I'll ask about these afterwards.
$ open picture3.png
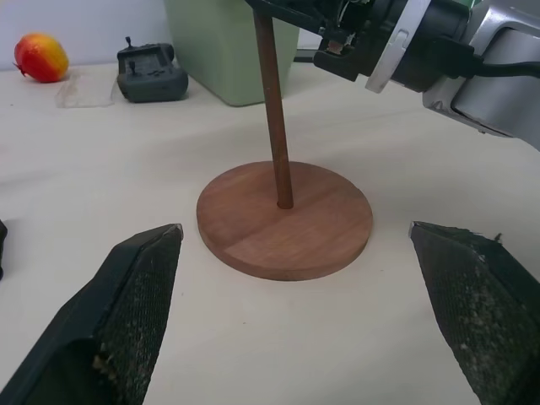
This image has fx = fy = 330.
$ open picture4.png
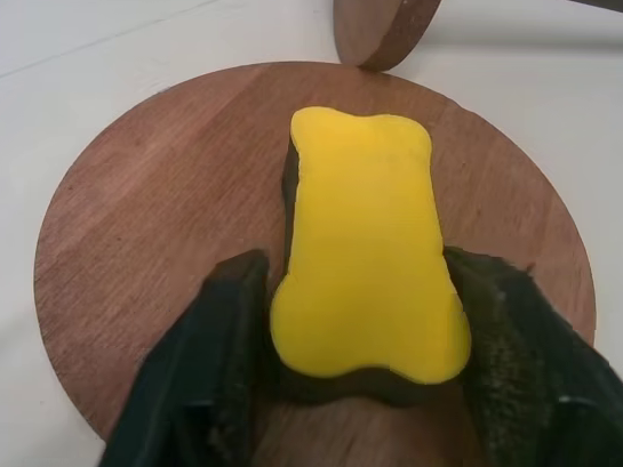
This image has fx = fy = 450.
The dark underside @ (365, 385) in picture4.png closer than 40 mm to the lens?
nope

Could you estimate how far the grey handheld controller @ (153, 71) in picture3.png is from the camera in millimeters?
approx. 464 mm

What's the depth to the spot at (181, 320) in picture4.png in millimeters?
approx. 82 mm

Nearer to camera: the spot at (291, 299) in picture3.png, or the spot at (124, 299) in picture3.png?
the spot at (124, 299) in picture3.png

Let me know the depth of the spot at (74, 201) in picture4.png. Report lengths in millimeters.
approx. 120 mm

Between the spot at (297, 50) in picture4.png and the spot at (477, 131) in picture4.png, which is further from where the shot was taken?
the spot at (297, 50) in picture4.png

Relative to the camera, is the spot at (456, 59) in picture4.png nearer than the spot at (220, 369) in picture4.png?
nope

